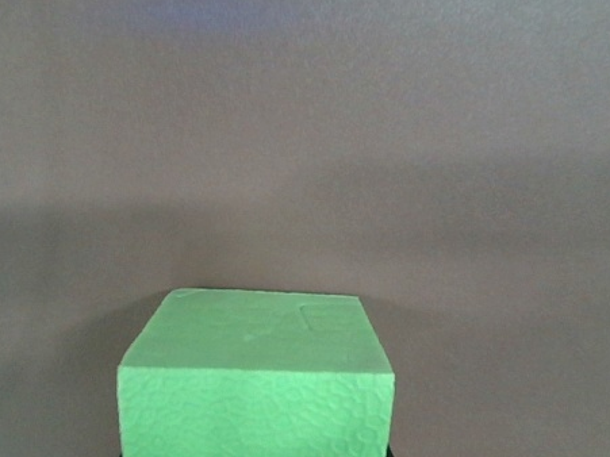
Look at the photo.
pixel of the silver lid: Not visible.
